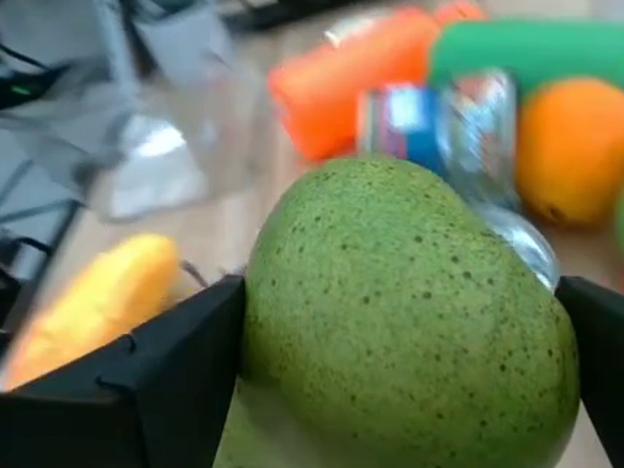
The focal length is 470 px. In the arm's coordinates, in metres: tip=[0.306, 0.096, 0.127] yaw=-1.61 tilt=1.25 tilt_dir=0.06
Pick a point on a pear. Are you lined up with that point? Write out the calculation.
Pear: at (408, 320)
Where the gripper would land if lowered straight down: (398, 295)
Offset right in the picture ≈ 0.005 m
Offset up in the picture ≈ -0.023 m
Picture right, in the arm's axes = (cos(yaw), sin(yaw)) = (cos(-1.61), sin(-1.61)) = (-0.039, -0.999)
Picture up, in the arm's axes = (-sin(yaw), cos(yaw)) = (0.999, -0.039)
Move = offset right × picture right + offset up × picture up = 0.005 × (-0.039, -0.999) + (-0.023) × (0.999, -0.039) = (-0.023, -0.004) m
New position = tip + move = (0.306, 0.096) + (-0.023, -0.004) = (0.283, 0.092) m
Distance to move = √((-0.023)² + (-0.004)²) = 0.023 m
Lined up (within 0.02 m)? 0.023 ≥ 0.02, so no
